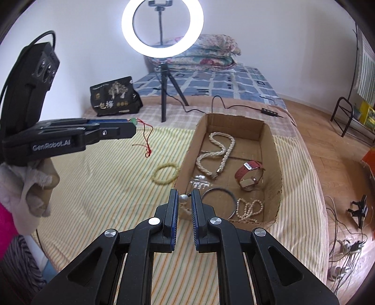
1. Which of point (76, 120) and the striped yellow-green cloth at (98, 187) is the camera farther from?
Of point (76, 120) and the striped yellow-green cloth at (98, 187), the camera is farther from the striped yellow-green cloth at (98, 187).
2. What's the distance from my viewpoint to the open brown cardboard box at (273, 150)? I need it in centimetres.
The open brown cardboard box at (273, 150) is at a depth of 26.1 cm.
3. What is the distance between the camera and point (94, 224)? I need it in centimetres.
The distance from the camera to point (94, 224) is 23.3 cm.
